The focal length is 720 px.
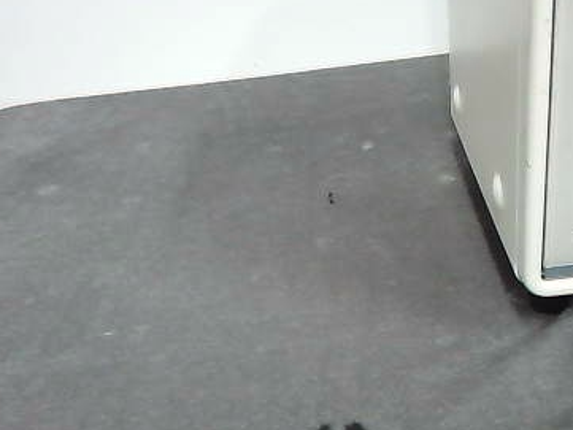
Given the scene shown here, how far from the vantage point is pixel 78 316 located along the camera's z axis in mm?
385

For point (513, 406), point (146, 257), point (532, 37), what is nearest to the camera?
point (532, 37)

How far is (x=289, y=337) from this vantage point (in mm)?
341

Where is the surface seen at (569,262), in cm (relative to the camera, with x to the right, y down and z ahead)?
(11.7, 2.0, 29.1)

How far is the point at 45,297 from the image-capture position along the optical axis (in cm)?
40.9

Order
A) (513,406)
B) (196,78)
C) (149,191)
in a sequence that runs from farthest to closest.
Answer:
1. (196,78)
2. (149,191)
3. (513,406)

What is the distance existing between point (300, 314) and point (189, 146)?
25.6cm

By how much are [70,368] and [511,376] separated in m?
0.204

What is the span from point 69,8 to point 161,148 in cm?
19.3

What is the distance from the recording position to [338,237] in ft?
1.378

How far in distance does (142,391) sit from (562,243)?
0.634ft

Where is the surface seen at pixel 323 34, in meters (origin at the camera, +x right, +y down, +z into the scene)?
(0.035, -0.168, 0.689)

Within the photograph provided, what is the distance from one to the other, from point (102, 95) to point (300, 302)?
434 mm

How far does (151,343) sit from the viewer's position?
13.96 inches

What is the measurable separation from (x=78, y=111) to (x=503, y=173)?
1.582ft

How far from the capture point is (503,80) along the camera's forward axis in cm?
29.4

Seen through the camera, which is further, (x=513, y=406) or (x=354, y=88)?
(x=354, y=88)

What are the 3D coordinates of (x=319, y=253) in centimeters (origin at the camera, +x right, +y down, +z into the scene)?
(1.9, 2.2, 40.7)

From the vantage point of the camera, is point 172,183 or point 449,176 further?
point 172,183

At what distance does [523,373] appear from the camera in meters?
0.293

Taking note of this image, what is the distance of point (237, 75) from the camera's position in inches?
27.95

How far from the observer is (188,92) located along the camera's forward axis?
0.702 metres

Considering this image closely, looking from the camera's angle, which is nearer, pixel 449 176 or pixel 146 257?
pixel 146 257
